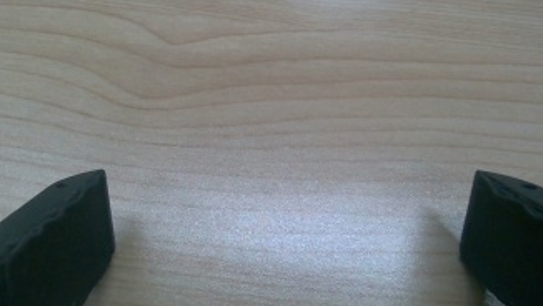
(1) Of the spot at (337, 248) and the spot at (447, 88), which is a longer way from the camera?
Solution: The spot at (447, 88) is farther.
(2) Of the spot at (302, 298) and the spot at (457, 137), which is a longer way from the camera?
Solution: The spot at (457, 137) is farther.
(3) Distance of the spot at (52, 60) relative to the spot at (302, 298)? [cm]
Solution: I'd say 11.7 centimetres.
(4) Quick one: depth of the spot at (52, 60)? [cm]
Solution: Its depth is about 12.7 centimetres.
(5) Find the distance between the spot at (175, 88) and the spot at (457, 137). [cm]
Solution: About 9.4 centimetres apart.
(6) dist the spot at (447, 88) to the spot at (50, 165)? [cm]
Solution: Looks like 13.3 centimetres.
(7) Estimate the distance between the camera and the spot at (50, 165). [cm]
Solution: That's 11.0 centimetres.
(8) does the spot at (175, 88) exceed 7 centimetres in distance from the camera
Solution: Yep
